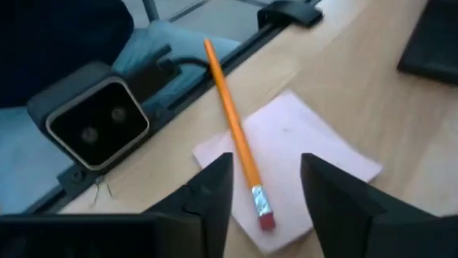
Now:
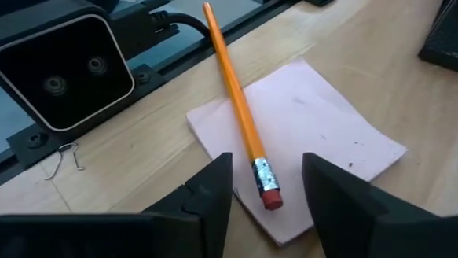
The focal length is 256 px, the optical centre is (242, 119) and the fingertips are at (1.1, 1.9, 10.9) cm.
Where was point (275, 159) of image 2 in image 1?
[269, 186]
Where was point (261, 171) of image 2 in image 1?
[257, 198]
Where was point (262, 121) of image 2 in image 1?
[258, 150]
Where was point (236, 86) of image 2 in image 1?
[235, 119]
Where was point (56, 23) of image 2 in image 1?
[87, 88]
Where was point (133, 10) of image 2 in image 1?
[144, 65]
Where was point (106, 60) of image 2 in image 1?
[125, 109]
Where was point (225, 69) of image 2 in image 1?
[224, 102]
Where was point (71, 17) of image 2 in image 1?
[98, 81]
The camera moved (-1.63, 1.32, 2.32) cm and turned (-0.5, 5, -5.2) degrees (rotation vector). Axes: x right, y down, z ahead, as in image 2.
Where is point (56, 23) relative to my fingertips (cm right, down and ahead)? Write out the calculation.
Match in image 1: (87, 88)
Lens distortion: small
With the camera's turn undone = (87, 88) rotated by (0.5, -5, 5.2) degrees = (58, 68)
Shift in y = 68 − 23 = 45 px
Pixels from centre = 68 − 119 = -51 px
Depth = (focal length × move down − pixels from centre × move ahead) / shift = (256 × 1.32 − (-51) × 2.32) / 45 = (337.92 − (-118.32)) / 45 = 456.24 / 45 = 10.1 cm
Right of the camera ≈ -7.5 cm
Down from the camera ≈ -3.9 cm
From the fingertips = (right, down, depth) − fingertips = (-7.5, -3.9, 10.1) − (1.1, 1.9, 10.9) = (-8.6, -5.8, -0.8) cm
Between the fingers? no
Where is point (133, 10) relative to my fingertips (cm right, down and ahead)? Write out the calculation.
Match in image 1: (144, 65)
Lens distortion: small
With the camera's turn undone = (144, 65) rotated by (0.5, -5, 5.2) degrees = (123, 51)
Shift in y = 51 − 10 = 41 px
Pixels from centre = 51 − 119 = -68 px
Depth = (focal length × move down − pixels from centre × move ahead) / shift = (256 × 1.32 − (-68) × 2.32) / 41 = (337.92 − (-157.76)) / 41 = 495.68 / 41 = 12.1 cm
Right of the camera = (x − centre x) × depth / focal length = (133 − 242) × 12.1 / 256 = -5.2 cm
Down from the camera = (y − centre y) × depth / focal length = (10 − 119) × 12.1 / 256 = -5.2 cm
From the fingertips = (right, down, depth) − fingertips = (-5.2, -5.2, 12.1) − (1.1, 1.9, 10.9) = (-6.3, -7.1, 1.2) cm
Between the fingers? no
